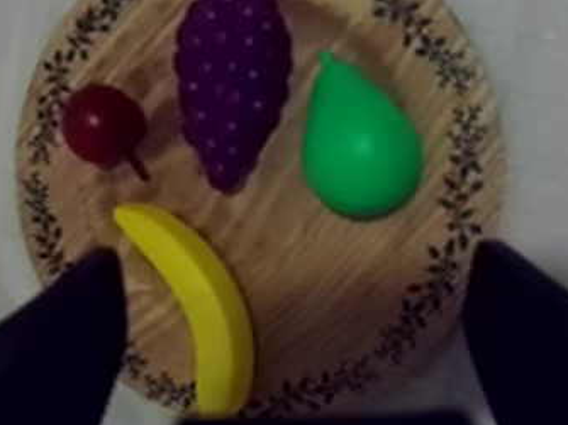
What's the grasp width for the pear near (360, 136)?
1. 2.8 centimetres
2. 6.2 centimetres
2.
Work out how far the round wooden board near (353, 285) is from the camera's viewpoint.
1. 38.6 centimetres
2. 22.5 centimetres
1.
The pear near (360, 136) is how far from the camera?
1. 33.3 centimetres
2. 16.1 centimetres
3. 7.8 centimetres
1.
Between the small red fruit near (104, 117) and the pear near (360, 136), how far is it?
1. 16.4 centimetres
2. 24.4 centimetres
1.
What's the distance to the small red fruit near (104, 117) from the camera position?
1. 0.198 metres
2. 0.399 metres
2.
